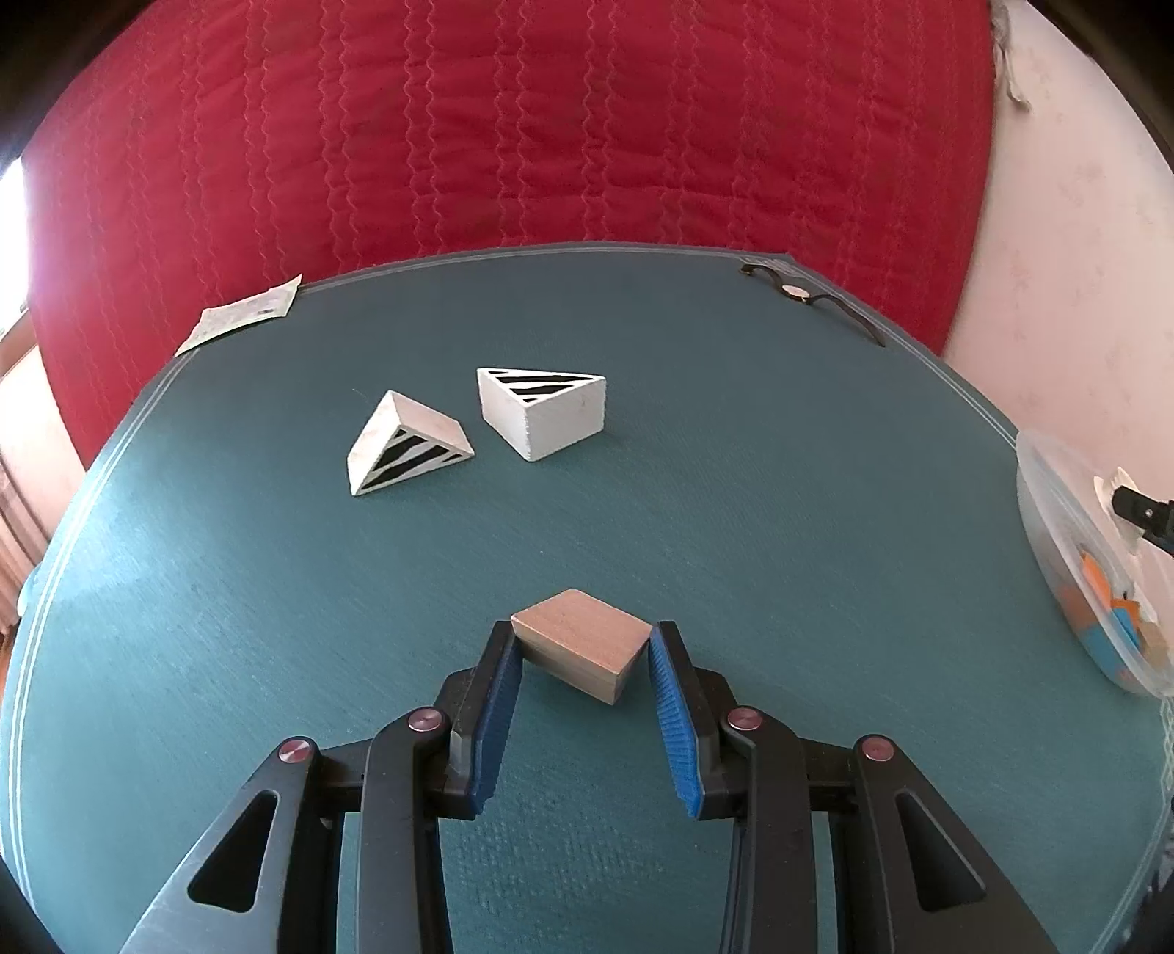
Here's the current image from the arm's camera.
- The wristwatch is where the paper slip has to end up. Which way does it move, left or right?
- Right.
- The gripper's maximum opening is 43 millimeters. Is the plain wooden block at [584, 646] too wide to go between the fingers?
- No.
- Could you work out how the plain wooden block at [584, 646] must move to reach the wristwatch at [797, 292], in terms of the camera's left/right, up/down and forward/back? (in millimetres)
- 210 millimeters right, 258 millimeters up, 277 millimeters forward.
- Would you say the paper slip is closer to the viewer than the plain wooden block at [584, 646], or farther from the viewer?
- Farther.
